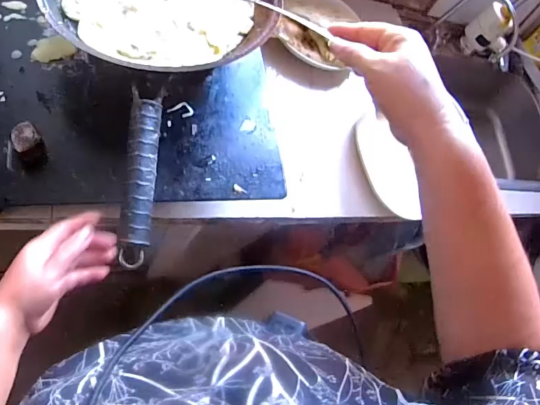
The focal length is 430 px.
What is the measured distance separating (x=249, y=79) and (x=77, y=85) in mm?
242

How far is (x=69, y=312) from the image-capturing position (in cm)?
95.7

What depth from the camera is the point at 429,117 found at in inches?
11.43

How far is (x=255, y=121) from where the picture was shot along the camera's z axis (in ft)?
1.938

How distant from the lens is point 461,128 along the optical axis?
0.293 metres

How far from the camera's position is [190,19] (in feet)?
1.616

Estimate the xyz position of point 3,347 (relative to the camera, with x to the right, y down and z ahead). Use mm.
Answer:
(-227, 132, 311)

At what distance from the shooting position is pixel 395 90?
305 mm

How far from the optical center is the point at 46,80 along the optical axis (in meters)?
0.501

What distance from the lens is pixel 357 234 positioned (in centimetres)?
91.8

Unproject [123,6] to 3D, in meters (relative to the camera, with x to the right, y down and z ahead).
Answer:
(-0.165, -0.243, 0.467)

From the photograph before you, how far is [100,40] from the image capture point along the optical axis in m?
0.447

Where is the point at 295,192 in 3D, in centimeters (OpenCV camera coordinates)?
(4.1, -1.5, 68.4)
